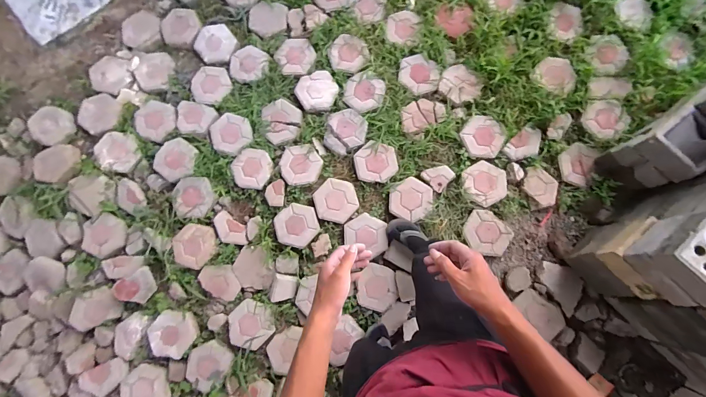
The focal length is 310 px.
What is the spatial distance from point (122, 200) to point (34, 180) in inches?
16.81

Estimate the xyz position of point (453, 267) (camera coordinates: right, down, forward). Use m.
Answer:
(0.153, 0.106, 0.472)

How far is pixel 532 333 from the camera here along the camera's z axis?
40.9 centimetres

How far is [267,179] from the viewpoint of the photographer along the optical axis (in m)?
1.515

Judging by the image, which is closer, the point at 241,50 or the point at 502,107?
the point at 502,107

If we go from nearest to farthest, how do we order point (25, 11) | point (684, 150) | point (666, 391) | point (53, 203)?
point (684, 150) < point (666, 391) < point (53, 203) < point (25, 11)

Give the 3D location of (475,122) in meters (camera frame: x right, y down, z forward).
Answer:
(0.584, -0.361, 1.470)

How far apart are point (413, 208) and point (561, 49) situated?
1.024 m

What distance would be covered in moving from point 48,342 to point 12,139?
103.7 cm

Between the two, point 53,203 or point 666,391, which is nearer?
point 666,391

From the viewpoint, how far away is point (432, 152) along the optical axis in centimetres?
148.8

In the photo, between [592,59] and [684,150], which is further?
[592,59]

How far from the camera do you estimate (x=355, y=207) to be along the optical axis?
1.470 metres

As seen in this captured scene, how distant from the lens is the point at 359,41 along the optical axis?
153.8 cm

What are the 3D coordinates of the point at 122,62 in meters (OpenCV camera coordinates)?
(-1.224, -0.723, 1.644)

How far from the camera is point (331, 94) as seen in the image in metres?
1.531

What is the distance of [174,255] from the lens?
4.737 ft

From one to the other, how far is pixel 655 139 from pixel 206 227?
189.2 cm

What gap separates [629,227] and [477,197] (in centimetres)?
54.2

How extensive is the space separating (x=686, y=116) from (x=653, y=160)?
174mm

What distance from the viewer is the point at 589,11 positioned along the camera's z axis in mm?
1434

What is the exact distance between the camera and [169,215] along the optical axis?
1495 millimetres

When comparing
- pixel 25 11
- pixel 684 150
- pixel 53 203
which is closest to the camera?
pixel 684 150
